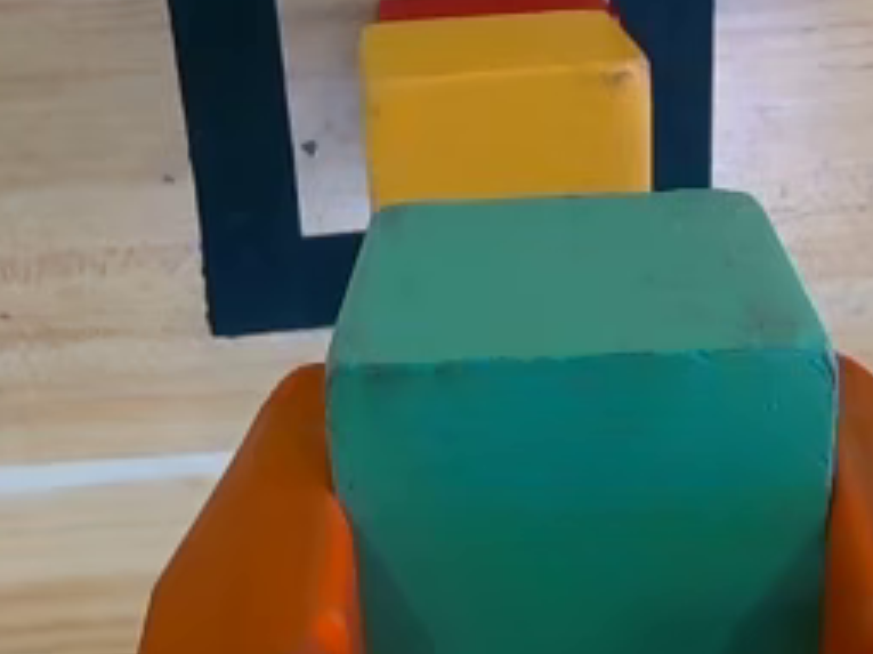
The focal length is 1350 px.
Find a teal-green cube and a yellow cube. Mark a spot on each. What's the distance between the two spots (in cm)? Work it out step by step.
Teal-green cube: pixel (583, 388), depth ≈ 11.2 cm
Yellow cube: pixel (494, 101), depth ≈ 17.8 cm
Difference in the image plane ≈ 3.6 cm
Depth difference = 17.8 - 11.2 = 6.6 cm
Total distance = sqrt(difference in the image plane^2 + depth difference^2) = sqrt(3.6^2 + 6.6^2) = 7.5 cm
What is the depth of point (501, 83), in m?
0.177
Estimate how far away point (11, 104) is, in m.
0.255
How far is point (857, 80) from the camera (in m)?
0.261
